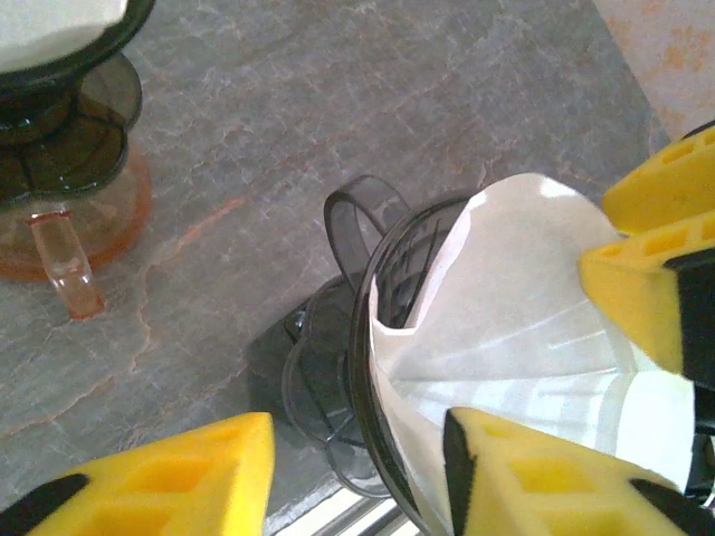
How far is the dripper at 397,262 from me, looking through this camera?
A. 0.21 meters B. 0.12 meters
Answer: B
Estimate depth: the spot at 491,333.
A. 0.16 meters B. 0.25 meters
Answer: A
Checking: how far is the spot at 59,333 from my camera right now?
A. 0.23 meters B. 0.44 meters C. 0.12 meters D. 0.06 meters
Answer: A
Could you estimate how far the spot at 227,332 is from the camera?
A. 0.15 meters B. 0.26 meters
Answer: B
